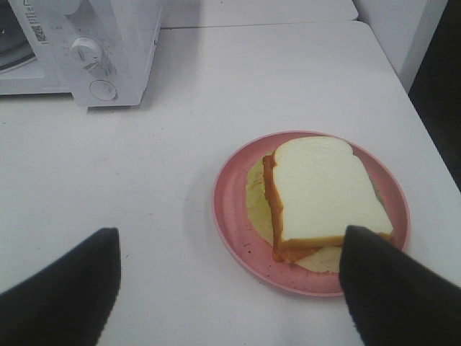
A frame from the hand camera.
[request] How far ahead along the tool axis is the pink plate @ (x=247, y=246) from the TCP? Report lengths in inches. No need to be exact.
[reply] 9 inches or so.
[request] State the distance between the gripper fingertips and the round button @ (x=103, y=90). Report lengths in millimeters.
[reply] roughly 444 millimeters
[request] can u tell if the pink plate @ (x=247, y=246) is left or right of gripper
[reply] Right.
